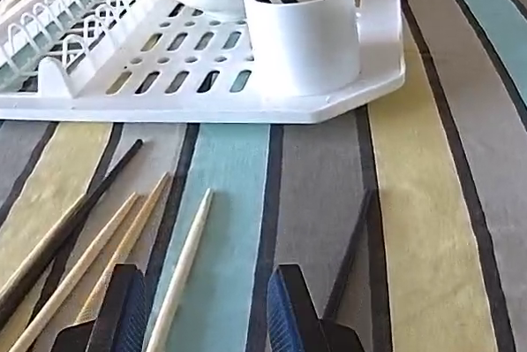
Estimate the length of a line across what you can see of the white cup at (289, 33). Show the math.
True span ≈ 6.4 cm
Endpoints: (251, 38), (357, 25)
Span in the image = √((357 − 251)² + (38 − 25)²) = 107 px
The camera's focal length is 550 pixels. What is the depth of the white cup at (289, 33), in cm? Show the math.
Depth = focal length × true span ÷ span in the image = 550 × 6.4 ÷ 107 = 32.9 cm
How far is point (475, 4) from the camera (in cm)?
41.1
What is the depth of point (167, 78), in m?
0.386
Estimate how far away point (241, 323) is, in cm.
22.1
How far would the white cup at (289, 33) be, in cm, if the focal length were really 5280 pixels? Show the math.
Depth = focal length × true span ÷ span in the image = 5280 × 6.4 ÷ 107 = 315.8 cm
